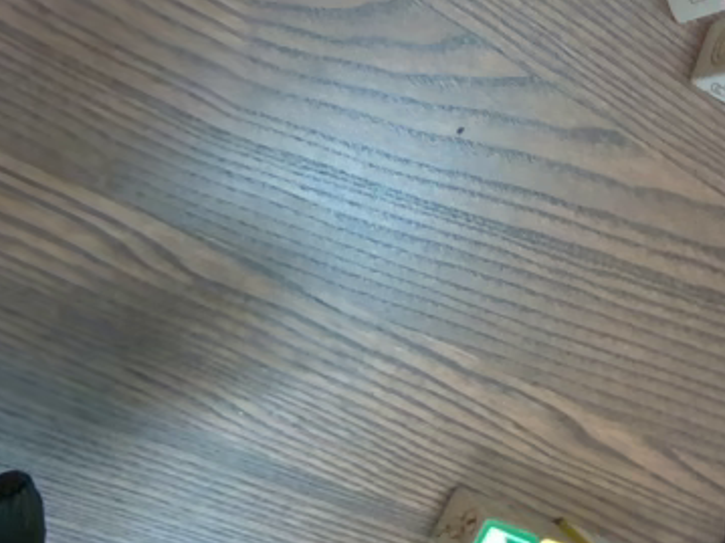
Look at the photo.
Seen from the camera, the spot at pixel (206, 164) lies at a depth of 24.7 centimeters.
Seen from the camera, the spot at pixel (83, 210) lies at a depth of 23.7 centimeters.
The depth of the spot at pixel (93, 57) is 23.2 centimeters.
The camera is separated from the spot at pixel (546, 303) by 29.4 centimeters.
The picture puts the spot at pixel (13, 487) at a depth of 8.8 centimeters.
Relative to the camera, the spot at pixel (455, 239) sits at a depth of 27.8 centimeters.
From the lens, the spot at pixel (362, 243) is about 26.7 centimeters away.
